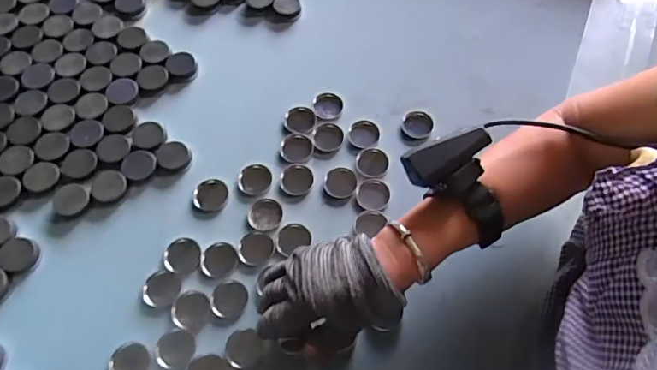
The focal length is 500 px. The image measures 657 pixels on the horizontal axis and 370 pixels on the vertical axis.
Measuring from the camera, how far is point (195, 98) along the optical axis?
57.1 centimetres

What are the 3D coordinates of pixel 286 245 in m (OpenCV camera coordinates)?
(-0.040, 0.058, 0.486)

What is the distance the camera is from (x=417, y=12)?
0.624m

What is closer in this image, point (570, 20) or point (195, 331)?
point (195, 331)

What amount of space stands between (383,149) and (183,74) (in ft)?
0.792

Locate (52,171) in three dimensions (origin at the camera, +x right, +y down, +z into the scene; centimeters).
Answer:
(-27.7, -1.3, 53.4)

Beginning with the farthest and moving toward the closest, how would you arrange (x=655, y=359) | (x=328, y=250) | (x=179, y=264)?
(x=179, y=264) > (x=328, y=250) > (x=655, y=359)

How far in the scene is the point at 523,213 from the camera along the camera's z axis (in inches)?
16.76

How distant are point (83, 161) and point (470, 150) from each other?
38.8 cm

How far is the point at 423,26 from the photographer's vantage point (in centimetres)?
61.4

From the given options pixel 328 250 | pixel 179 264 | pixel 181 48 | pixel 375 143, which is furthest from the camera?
pixel 181 48

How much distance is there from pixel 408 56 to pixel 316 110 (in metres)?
0.134

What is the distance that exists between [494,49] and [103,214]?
46.6 cm

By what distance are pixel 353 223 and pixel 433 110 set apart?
0.163 m

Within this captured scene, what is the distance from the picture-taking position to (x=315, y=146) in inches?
21.17

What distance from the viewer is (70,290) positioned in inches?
18.85

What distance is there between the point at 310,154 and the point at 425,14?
0.242 metres

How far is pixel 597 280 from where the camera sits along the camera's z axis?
1.004ft

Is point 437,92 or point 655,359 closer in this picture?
point 655,359

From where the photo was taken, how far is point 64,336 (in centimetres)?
46.1

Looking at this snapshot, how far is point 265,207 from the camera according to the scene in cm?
51.5

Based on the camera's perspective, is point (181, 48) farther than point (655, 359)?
Yes

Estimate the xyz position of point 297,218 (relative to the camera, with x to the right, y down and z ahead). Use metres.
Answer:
(-0.030, 0.034, 0.503)
